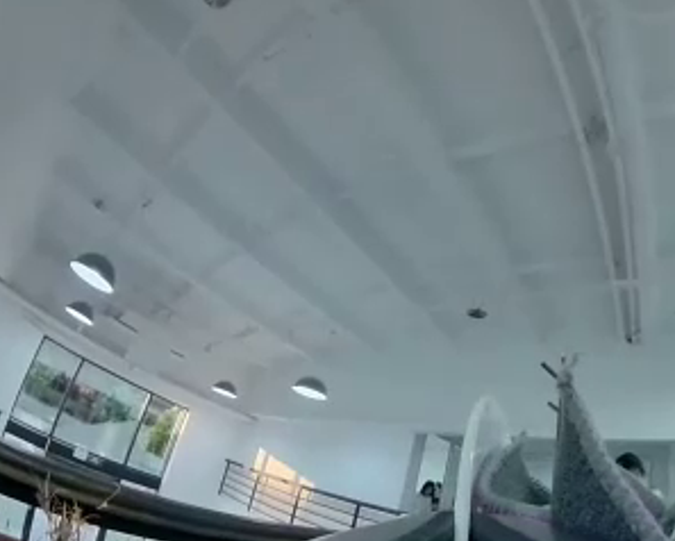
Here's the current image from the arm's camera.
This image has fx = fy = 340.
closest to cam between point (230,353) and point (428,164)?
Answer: Point (428,164).
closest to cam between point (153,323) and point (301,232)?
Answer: Point (301,232).
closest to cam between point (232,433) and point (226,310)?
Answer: Point (226,310).
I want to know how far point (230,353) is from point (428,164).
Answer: About 6.41 metres.
